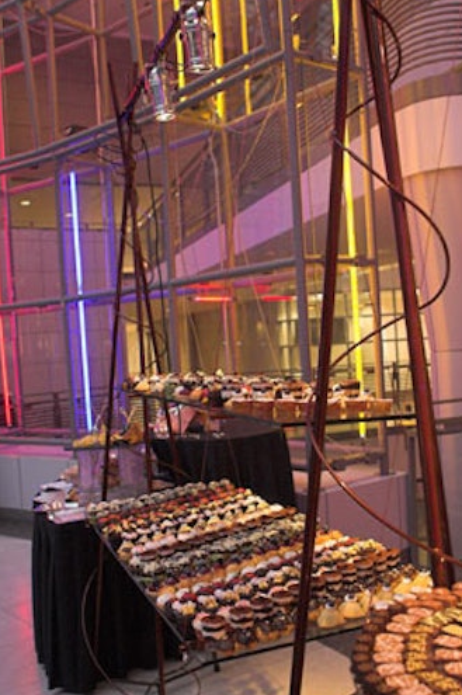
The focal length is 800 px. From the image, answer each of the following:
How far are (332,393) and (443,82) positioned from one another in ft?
13.7

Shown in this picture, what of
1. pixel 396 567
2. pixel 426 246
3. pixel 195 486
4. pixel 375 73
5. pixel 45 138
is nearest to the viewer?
pixel 375 73

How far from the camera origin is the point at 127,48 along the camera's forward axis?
8216mm

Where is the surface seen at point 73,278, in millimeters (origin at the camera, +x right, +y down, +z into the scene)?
(-1405, -614, 7145)

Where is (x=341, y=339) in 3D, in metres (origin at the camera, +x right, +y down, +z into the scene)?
(1.05, -0.08, 7.51)

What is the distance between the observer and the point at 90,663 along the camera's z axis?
11.1 feet

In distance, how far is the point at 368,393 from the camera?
2.23 meters

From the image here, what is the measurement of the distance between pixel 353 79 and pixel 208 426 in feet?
9.36

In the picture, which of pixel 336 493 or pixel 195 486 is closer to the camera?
pixel 195 486

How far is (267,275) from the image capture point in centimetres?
504

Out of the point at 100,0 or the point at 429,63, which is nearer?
the point at 429,63

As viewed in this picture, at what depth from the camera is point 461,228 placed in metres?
6.08

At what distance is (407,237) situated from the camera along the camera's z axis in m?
1.58

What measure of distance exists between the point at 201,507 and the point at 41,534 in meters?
1.05

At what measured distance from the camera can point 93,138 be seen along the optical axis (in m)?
6.75

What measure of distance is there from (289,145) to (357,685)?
3.54 m

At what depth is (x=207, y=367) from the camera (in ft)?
18.8

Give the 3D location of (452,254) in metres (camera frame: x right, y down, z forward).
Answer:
(1.67, -0.70, 6.01)

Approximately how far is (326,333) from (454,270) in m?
4.72

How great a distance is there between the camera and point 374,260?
4839 mm

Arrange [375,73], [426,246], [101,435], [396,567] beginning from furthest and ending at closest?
[426,246] > [101,435] > [396,567] > [375,73]

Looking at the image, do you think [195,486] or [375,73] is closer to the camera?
[375,73]

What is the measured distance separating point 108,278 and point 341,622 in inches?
221
